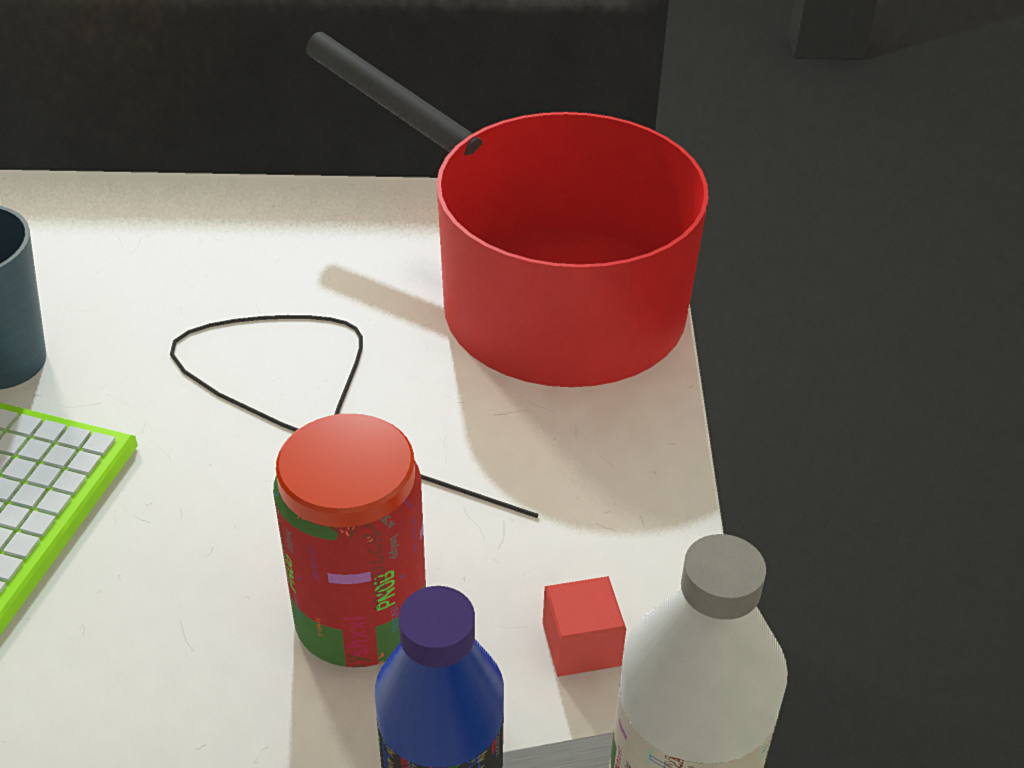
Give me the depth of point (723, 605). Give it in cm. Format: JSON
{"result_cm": 47}
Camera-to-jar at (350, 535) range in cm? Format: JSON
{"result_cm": 69}
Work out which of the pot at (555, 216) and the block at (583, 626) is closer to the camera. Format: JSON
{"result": "block"}
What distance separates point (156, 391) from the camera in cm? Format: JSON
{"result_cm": 95}
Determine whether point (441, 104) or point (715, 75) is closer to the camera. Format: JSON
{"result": "point (441, 104)"}
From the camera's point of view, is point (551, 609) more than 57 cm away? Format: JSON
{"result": true}
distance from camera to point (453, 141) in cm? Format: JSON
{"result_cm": 100}
